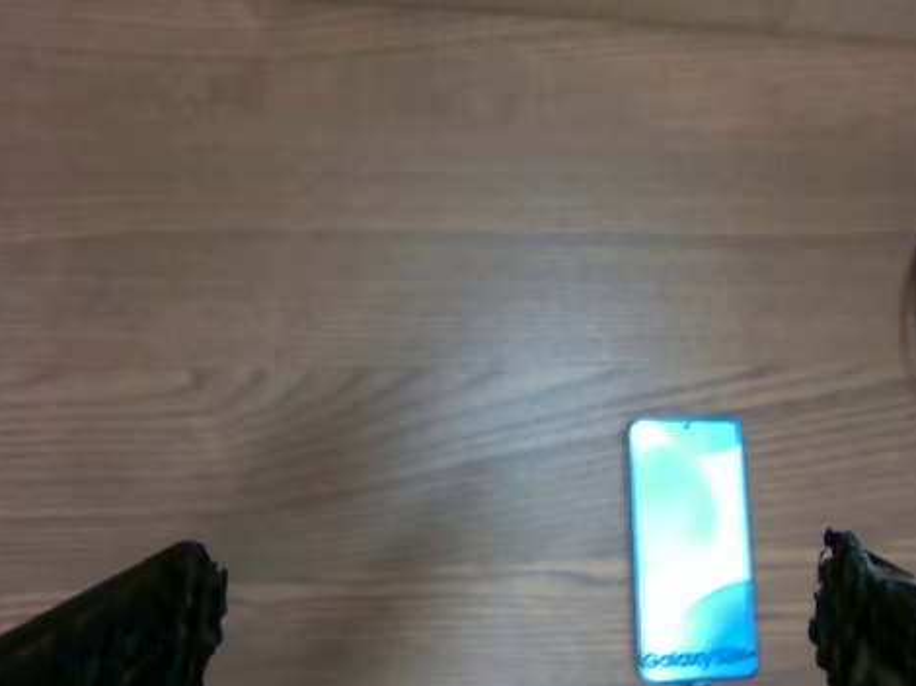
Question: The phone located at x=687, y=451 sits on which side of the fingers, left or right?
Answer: right

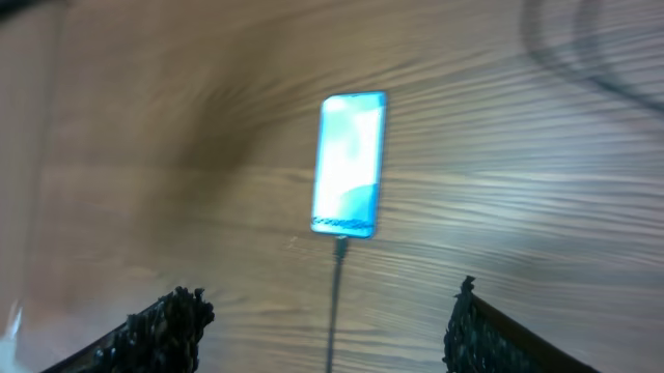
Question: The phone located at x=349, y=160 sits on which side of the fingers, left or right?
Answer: right

